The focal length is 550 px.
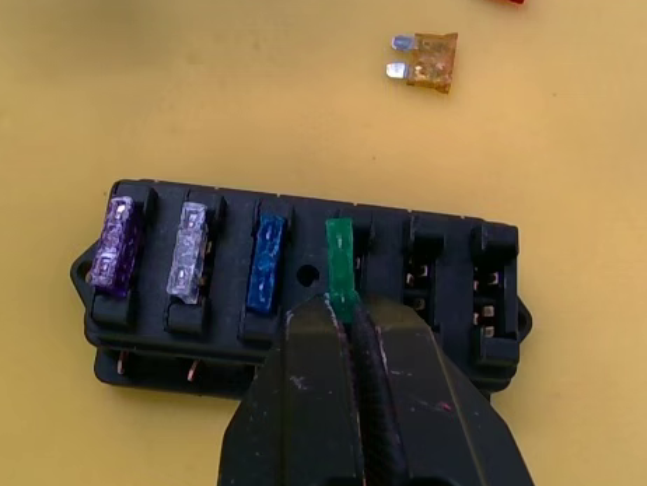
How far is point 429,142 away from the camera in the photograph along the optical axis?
16.1 centimetres

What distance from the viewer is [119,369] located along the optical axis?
4.67 inches

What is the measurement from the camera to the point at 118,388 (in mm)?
131

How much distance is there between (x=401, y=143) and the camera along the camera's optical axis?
160 mm

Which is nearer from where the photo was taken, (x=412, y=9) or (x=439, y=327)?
(x=439, y=327)

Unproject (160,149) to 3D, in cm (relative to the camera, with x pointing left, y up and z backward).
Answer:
(4.6, 2.6, -15.3)

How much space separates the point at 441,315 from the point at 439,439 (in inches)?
2.26

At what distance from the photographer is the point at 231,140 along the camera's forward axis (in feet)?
0.511

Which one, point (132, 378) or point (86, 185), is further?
point (86, 185)

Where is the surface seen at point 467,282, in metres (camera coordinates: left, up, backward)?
(-0.031, -0.009, -0.120)

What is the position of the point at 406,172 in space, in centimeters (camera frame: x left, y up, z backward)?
(-2.3, 2.0, -15.7)

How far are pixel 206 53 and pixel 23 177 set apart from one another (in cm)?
6.3

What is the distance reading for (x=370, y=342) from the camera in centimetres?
7.9

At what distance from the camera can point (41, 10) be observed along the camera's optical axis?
0.535 feet

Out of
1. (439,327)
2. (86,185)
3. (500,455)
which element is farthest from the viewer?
(86,185)

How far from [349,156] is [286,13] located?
52 mm

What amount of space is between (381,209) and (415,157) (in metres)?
0.043

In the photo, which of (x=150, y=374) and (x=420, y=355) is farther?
(x=150, y=374)

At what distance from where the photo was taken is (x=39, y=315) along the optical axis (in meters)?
0.135

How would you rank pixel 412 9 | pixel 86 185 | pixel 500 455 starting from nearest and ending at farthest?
pixel 500 455
pixel 86 185
pixel 412 9

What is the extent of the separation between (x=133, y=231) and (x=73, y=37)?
0.281 feet

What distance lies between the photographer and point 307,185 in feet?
0.503

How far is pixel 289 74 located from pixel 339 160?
3.1 cm
